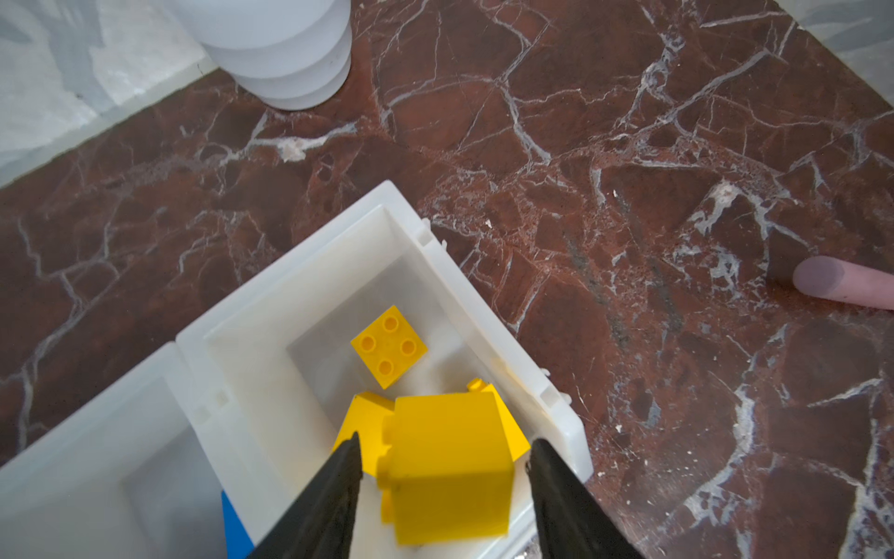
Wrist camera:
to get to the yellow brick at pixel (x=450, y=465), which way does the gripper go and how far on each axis 0.002 meters right, 0.002 meters down and 0.000 meters back from the fingertips.
